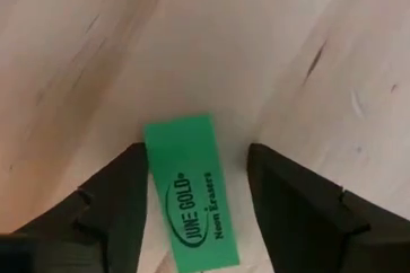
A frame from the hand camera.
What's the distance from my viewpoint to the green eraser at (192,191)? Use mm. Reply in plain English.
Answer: That's 99 millimetres.
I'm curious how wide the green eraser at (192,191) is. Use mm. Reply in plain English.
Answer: Approximately 18 millimetres.
